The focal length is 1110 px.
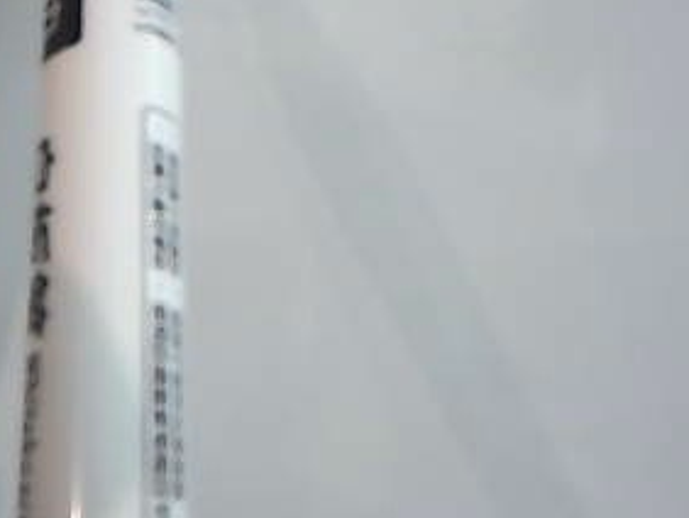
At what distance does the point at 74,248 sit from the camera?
10.4cm

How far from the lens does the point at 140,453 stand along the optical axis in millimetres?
95

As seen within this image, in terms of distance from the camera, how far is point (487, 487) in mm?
227

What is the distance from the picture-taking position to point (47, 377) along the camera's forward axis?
9.7cm

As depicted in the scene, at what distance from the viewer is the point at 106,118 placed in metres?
0.11
